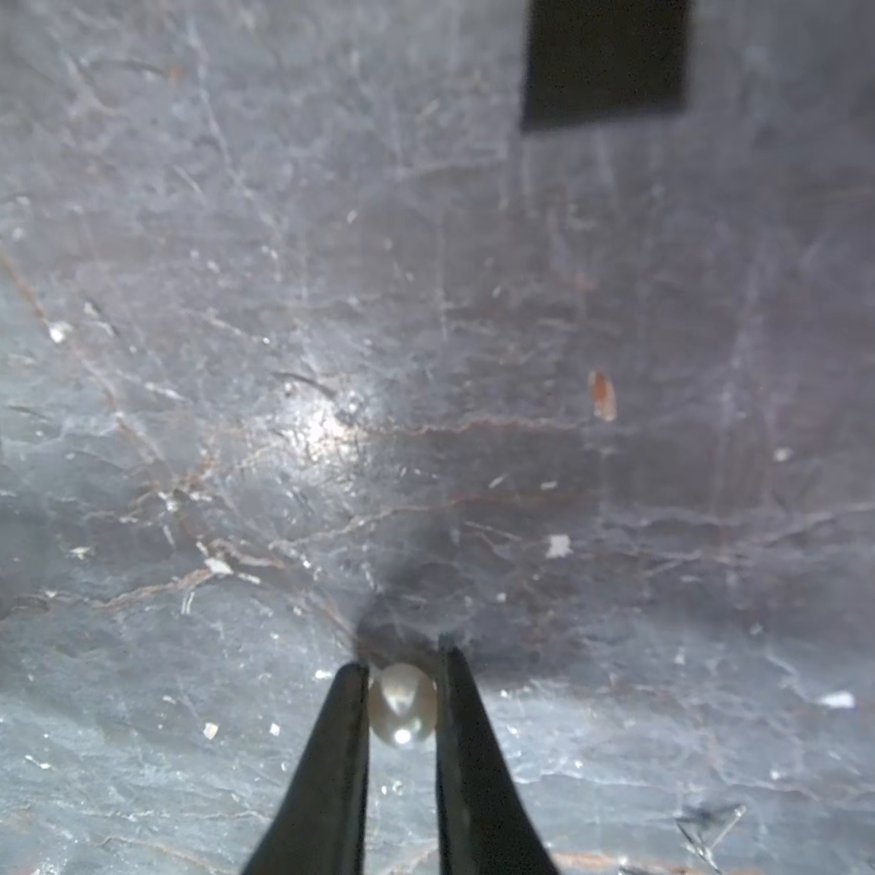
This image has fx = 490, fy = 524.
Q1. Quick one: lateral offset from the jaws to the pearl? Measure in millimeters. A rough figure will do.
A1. right: 1

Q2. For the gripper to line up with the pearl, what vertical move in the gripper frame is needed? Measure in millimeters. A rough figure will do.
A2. up: 3

